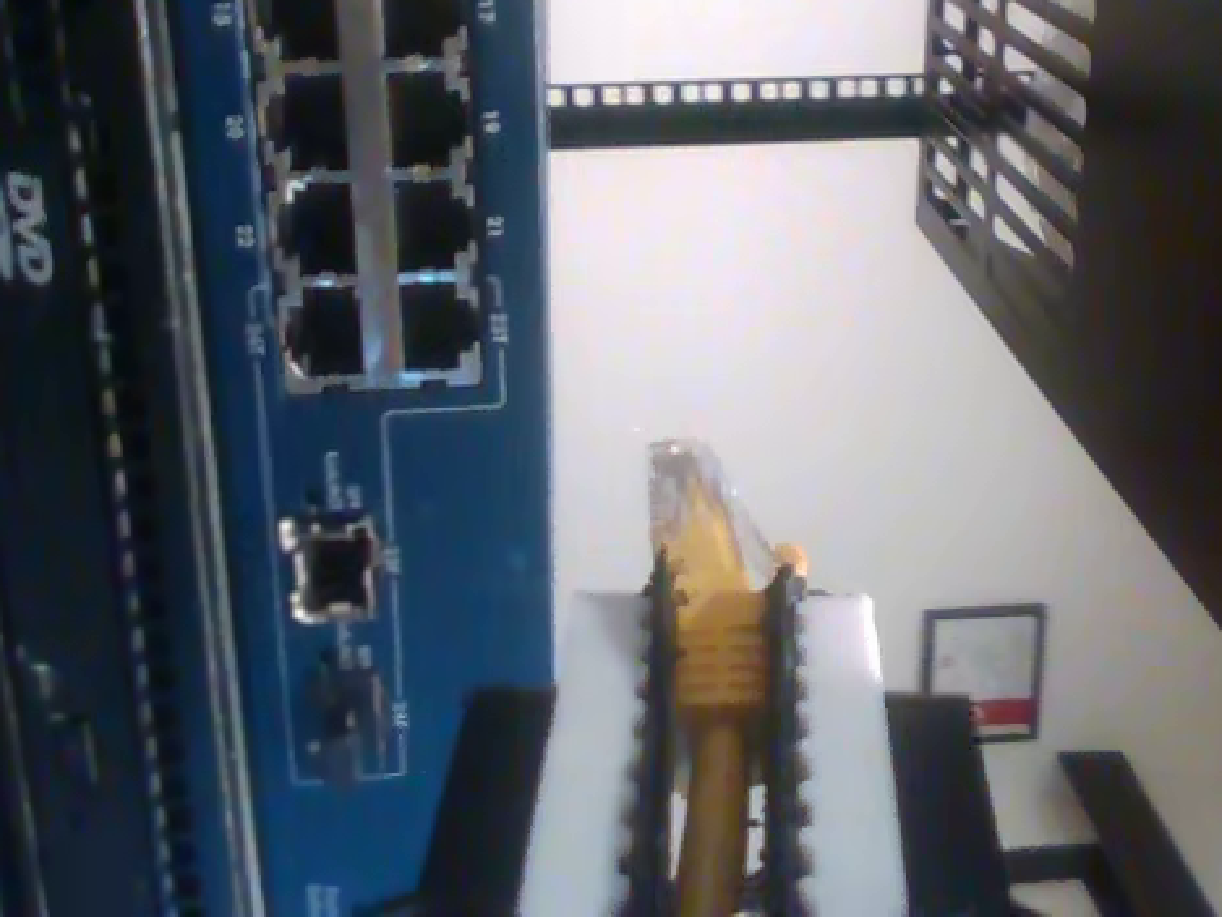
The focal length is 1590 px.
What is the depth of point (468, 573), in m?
0.228
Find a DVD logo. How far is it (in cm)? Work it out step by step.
Pixel: (19, 236)
Edge pixels: (11, 173), (26, 282)
Apparent size = √((26 − 11)² + (282 − 173)²) = 110 px
Actual size ≈ 1.3 cm
Distance from the camera = focal length × actual size ÷ apparent size = 1590 × 1.3 ÷ 110 = 18.8 cm
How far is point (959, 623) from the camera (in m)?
3.702
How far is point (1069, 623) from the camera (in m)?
3.675
